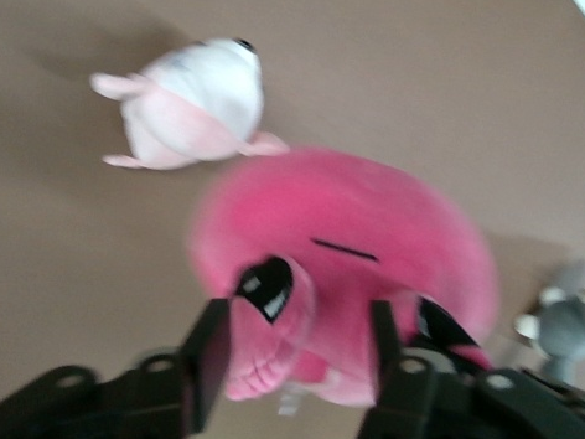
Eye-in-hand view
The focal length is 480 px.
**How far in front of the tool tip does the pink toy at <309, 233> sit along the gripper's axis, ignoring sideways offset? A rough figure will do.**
5 centimeters

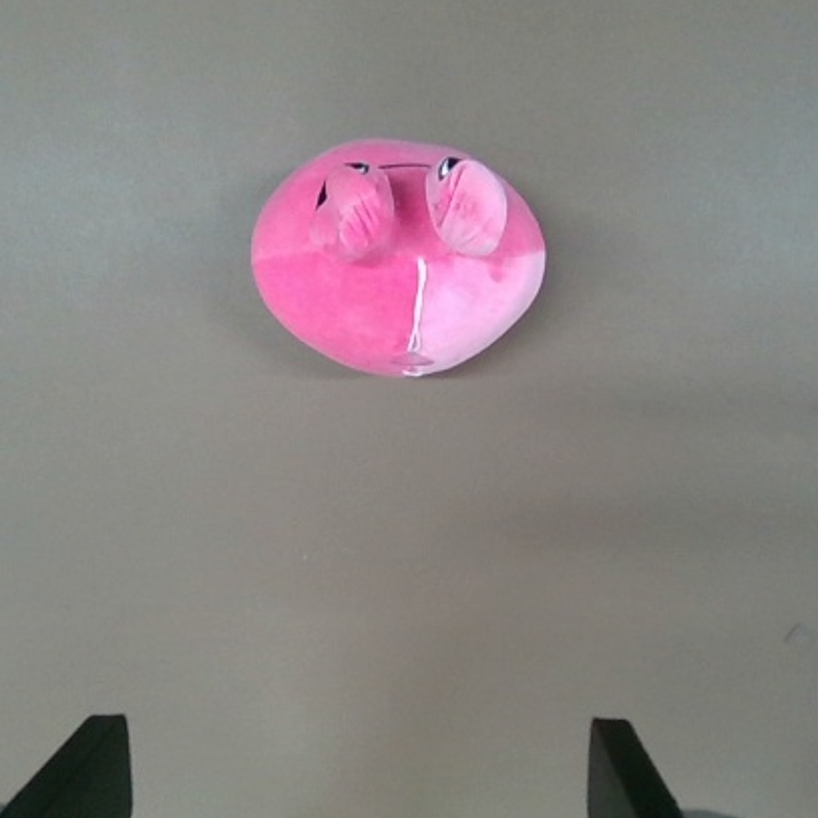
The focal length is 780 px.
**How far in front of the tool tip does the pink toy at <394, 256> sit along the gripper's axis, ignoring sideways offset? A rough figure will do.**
29 centimeters

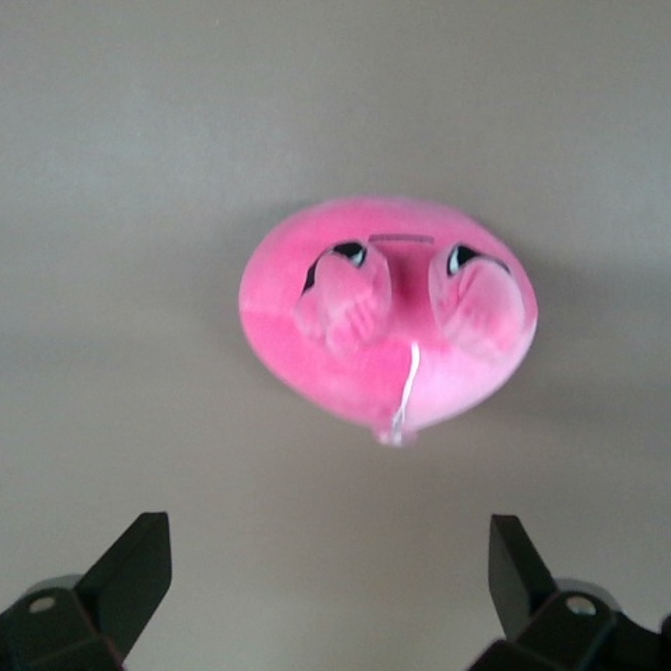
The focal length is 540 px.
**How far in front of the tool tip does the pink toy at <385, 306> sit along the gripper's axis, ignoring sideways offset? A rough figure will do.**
9 centimeters

